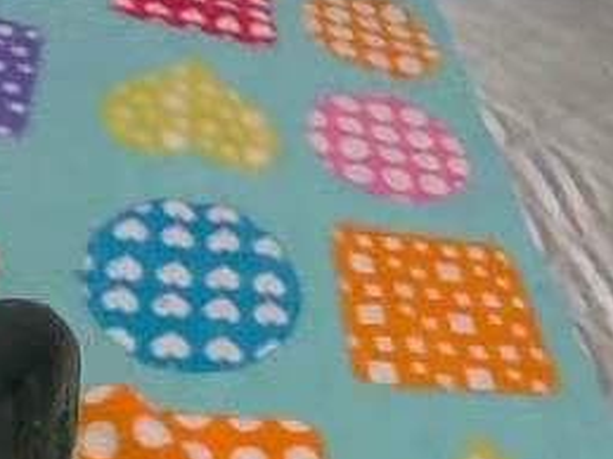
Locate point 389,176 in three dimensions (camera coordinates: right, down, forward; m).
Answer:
(0.060, -0.038, 0.706)

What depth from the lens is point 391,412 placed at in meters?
0.529

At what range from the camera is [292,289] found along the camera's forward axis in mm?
585

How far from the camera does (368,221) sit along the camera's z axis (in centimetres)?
66.0

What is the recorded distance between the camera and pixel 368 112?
2.509 feet

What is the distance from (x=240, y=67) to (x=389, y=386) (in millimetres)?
316

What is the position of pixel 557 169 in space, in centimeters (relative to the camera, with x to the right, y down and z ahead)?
(20.4, -4.8, 78.5)

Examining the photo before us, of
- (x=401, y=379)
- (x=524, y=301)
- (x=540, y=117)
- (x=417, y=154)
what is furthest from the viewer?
(x=540, y=117)

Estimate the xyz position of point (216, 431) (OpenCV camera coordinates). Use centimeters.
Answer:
(-4.6, 10.4, 48.7)

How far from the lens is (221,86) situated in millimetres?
729

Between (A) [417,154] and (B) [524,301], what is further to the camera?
(A) [417,154]

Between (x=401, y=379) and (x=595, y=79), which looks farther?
(x=595, y=79)

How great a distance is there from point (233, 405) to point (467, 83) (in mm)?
443

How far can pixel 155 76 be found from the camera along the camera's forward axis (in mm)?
714

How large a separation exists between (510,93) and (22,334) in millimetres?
807

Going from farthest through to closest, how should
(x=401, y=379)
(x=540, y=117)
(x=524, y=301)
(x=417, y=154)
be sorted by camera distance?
(x=540, y=117) → (x=417, y=154) → (x=524, y=301) → (x=401, y=379)

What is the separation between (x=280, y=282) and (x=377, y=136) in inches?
7.81

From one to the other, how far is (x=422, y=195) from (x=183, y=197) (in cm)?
18.1

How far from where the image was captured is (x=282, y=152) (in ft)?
2.267

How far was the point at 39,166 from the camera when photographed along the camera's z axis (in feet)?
1.982

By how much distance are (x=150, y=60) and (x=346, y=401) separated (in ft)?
1.076

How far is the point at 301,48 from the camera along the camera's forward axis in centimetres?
80.5
